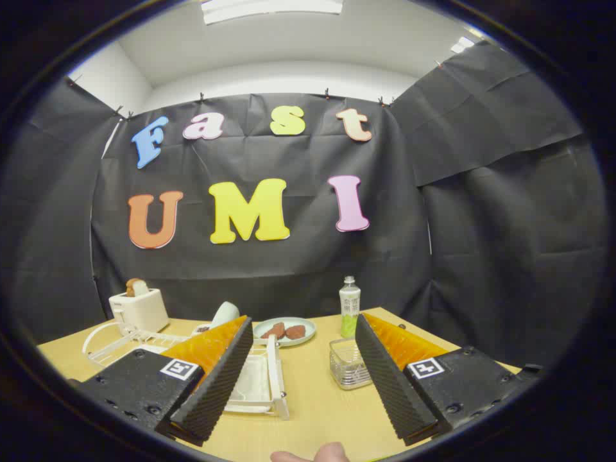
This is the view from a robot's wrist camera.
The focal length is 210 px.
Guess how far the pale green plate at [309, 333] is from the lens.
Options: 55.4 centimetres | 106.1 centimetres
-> 55.4 centimetres
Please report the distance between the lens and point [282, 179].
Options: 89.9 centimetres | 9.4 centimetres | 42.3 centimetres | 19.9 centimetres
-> 89.9 centimetres
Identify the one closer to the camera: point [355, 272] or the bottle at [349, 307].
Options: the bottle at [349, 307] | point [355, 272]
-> the bottle at [349, 307]
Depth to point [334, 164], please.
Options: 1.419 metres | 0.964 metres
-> 0.964 metres
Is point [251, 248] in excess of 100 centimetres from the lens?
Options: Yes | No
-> No
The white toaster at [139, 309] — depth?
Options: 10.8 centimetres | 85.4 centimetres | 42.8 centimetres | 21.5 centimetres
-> 42.8 centimetres
